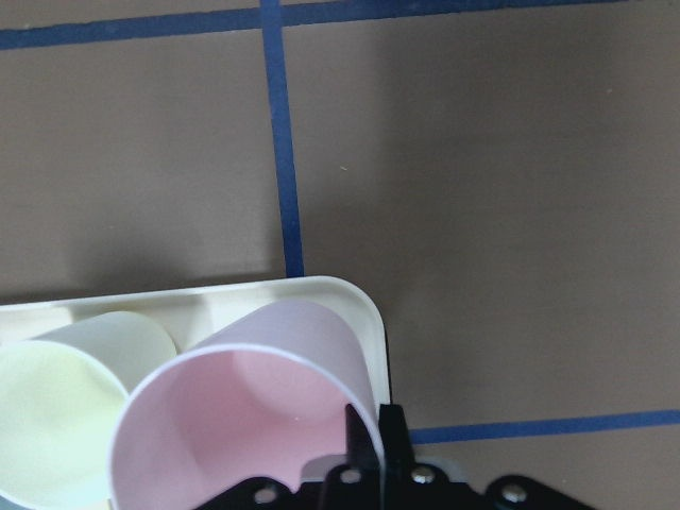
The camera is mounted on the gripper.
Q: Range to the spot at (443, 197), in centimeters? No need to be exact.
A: 27 cm.
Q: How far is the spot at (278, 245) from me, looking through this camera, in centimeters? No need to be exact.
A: 27 cm.
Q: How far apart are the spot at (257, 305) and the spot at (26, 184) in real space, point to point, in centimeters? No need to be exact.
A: 14 cm.
